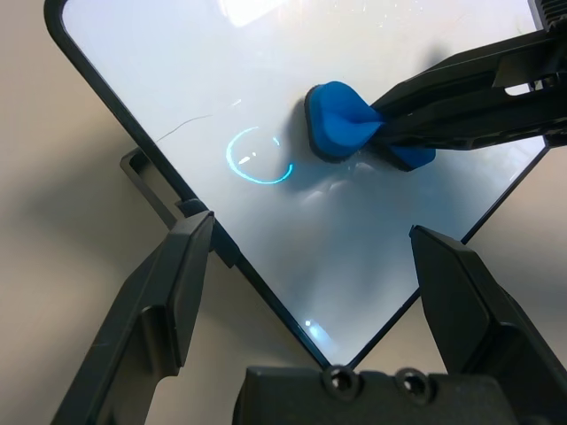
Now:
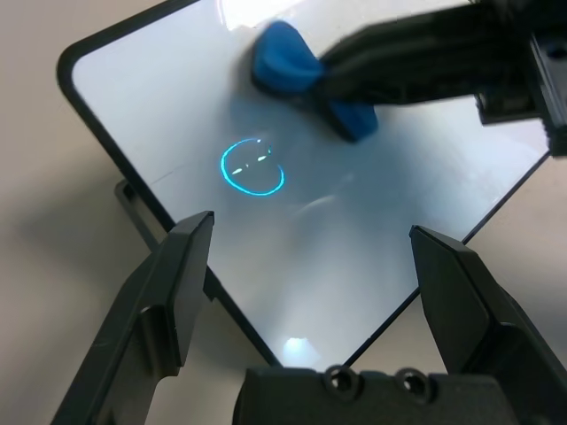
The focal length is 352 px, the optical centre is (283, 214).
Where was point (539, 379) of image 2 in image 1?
on the gripper
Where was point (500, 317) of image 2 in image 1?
on the gripper
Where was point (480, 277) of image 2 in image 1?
on the gripper
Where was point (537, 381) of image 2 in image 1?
on the gripper
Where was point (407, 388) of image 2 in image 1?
on the gripper
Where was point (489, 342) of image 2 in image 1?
on the gripper
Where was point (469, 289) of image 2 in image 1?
on the gripper
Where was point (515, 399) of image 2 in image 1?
on the gripper
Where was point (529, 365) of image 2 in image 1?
on the gripper
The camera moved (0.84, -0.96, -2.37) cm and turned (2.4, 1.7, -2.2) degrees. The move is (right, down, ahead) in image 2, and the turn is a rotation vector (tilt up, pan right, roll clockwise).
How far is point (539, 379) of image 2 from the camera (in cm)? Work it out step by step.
Same point in image 1: it moves with the camera, so can't triangulate
Estimated depth ~ 7.1 cm
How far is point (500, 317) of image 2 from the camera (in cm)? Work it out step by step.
Same point in image 1: it moves with the camera, so can't triangulate
Estimated depth ~ 7.8 cm
